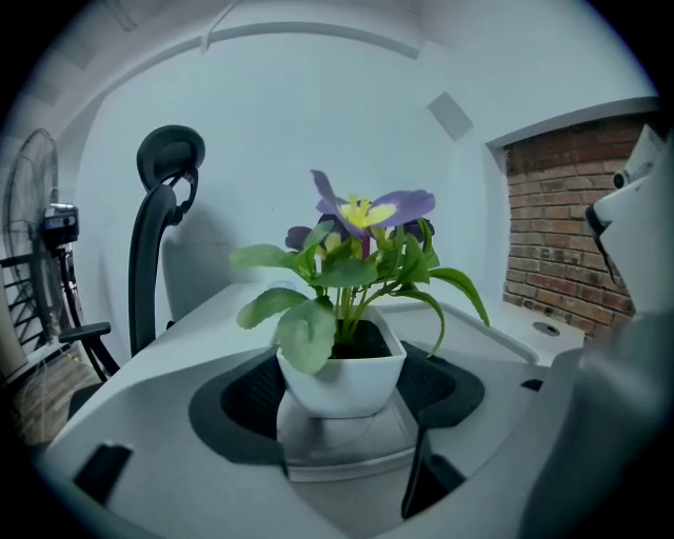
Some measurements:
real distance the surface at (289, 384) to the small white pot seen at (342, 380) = 2.9 centimeters
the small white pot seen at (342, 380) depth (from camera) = 6.5 centimeters
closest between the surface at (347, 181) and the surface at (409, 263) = the surface at (409, 263)
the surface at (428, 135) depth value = 54.2 centimeters
